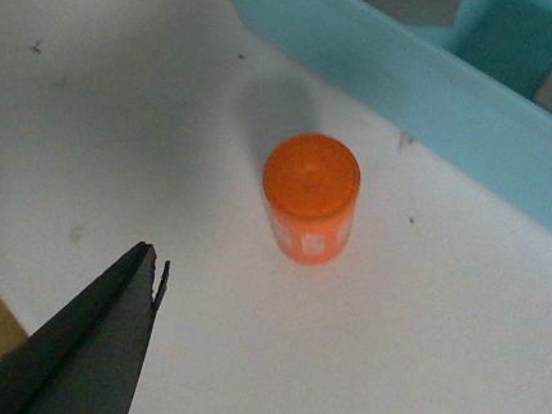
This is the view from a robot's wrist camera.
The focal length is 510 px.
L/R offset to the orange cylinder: left 0.2cm
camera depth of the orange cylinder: 23.9cm
